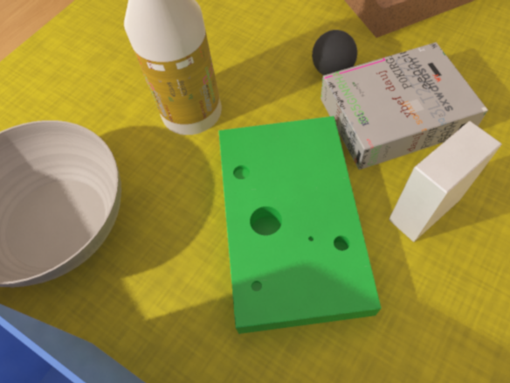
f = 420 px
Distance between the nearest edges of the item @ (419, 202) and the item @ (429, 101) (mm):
32
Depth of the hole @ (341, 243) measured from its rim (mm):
12
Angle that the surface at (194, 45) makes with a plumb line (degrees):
0
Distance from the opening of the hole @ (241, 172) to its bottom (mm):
5
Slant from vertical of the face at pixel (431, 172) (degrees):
89
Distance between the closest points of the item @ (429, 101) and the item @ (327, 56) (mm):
8
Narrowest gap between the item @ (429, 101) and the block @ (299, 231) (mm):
5
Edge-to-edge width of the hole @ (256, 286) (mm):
8
